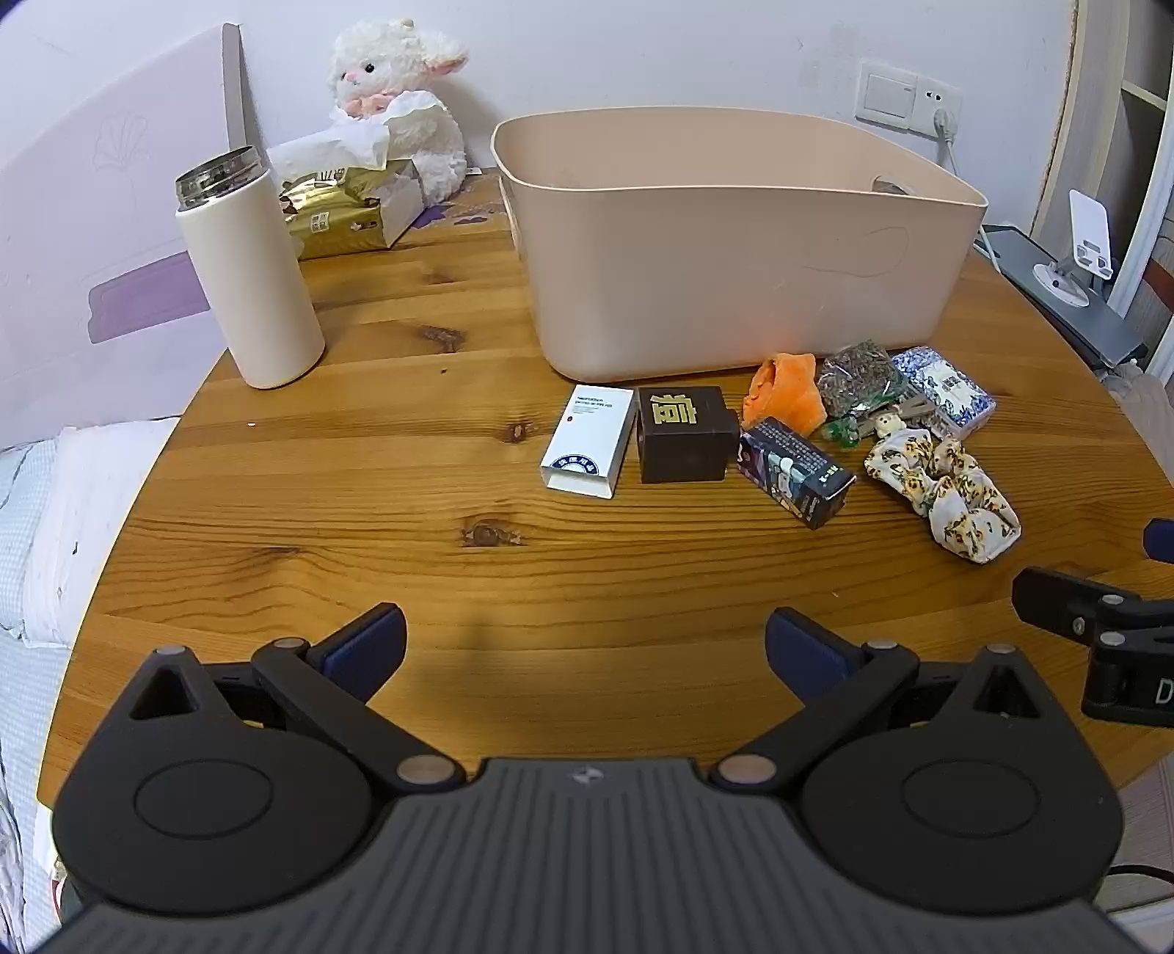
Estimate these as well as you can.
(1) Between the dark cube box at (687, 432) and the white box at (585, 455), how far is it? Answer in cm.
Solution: 4.7 cm.
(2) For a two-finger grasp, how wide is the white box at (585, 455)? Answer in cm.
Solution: 3.4 cm.
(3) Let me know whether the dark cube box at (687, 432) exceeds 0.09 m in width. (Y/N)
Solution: N.
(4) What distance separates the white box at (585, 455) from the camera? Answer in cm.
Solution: 24.8 cm.
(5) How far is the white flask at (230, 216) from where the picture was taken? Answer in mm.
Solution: 230 mm.
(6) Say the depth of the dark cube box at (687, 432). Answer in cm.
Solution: 23.3 cm.
